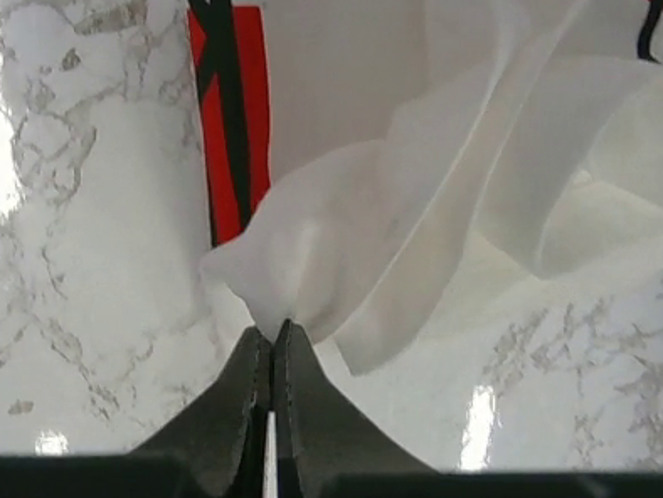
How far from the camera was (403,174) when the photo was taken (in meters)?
0.15

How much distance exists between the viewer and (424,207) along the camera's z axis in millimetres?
146

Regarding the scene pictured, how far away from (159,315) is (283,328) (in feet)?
0.49

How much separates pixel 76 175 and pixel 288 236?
13.0 centimetres

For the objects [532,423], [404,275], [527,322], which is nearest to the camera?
[404,275]

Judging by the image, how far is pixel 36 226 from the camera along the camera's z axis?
244mm

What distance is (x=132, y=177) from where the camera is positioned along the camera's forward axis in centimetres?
24.6

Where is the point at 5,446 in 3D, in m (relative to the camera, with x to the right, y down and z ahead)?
(-0.144, 0.088, 0.280)

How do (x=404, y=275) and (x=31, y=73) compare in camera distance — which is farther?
(x=31, y=73)

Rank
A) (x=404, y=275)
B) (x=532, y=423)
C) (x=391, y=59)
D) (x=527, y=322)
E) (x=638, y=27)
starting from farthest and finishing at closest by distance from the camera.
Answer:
(x=532, y=423)
(x=527, y=322)
(x=638, y=27)
(x=391, y=59)
(x=404, y=275)

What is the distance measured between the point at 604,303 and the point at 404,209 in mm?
219

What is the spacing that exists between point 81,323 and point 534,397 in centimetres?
22.7

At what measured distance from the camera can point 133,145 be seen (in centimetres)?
24.1

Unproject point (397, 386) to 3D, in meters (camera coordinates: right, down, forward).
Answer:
(0.032, 0.066, 0.321)

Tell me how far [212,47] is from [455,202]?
124 millimetres

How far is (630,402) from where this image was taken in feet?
1.20

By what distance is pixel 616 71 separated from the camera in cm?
16.2

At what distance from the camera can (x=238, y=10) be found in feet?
0.76

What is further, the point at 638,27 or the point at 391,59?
the point at 638,27

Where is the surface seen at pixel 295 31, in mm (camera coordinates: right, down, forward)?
(-13, -79, 239)

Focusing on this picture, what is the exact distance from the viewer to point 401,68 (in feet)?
0.82

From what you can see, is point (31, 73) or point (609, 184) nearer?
point (609, 184)

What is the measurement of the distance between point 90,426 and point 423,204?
0.689ft
